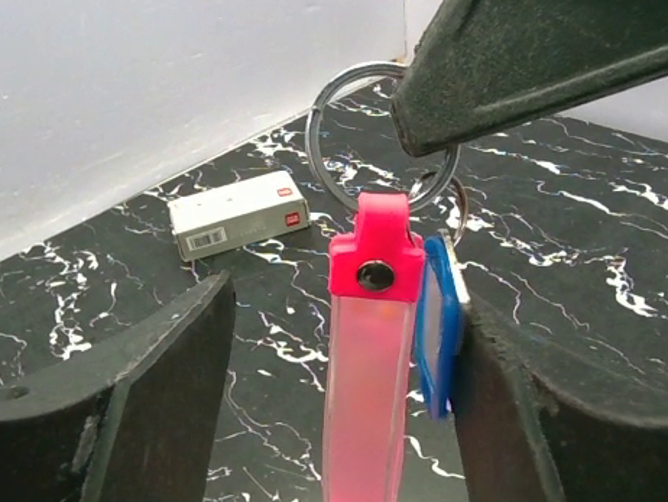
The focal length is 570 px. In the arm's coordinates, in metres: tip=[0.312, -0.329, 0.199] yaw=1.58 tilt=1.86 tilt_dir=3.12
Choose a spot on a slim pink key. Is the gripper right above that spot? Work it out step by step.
Slim pink key: pixel (375, 262)
Going straight down, the gripper lands: below the picture
Offset right in the picture ≈ 0.012 m
Offset up in the picture ≈ -0.027 m (as if seen from straight overhead; perspective puts the point's pixel above the landing spot)
Picture right, in the arm's axes = (cos(yaw), sin(yaw)) = (cos(1.58), sin(1.58)) = (-0.009, 1.000)
Picture up, in the arm's axes = (-sin(yaw), cos(yaw)) = (-1.000, -0.009)
Move = offset right · picture right + offset up · picture up = 0.012 · (-0.009, 1.000) + (-0.027) · (-1.000, -0.009) = (0.027, 0.012) m
Target = tip + move = (0.312, -0.329) + (0.027, 0.012) = (0.339, -0.317) m
Length of the move = √(0.027² + 0.012²) = 0.030 m
Lined up (within 0.02 m)? 0.030 ≥ 0.02, so no
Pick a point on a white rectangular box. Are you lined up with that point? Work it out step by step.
White rectangular box: pixel (224, 219)
Going straight down, the gripper lands: below the picture
Offset right in the picture ≈ -0.108 m
Offset up in the picture ≈ 0.284 m
Picture right, in the arm's axes = (cos(yaw), sin(yaw)) = (cos(1.58), sin(1.58)) = (-0.009, 1.000)
Picture up, in the arm's axes = (-sin(yaw), cos(yaw)) = (-1.000, -0.009)
Move = offset right · picture right + offset up · picture up = -0.108 · (-0.009, 1.000) + 0.284 · (-1.000, -0.009) = (-0.283, -0.111) m
Target = tip + move = (0.312, -0.329) + (-0.283, -0.111) = (0.029, -0.440) m
Length of the move = √((-0.283)² + (-0.111)²) = 0.304 m
Lined up (within 0.02 m)? 0.304 ≥ 0.02, so no
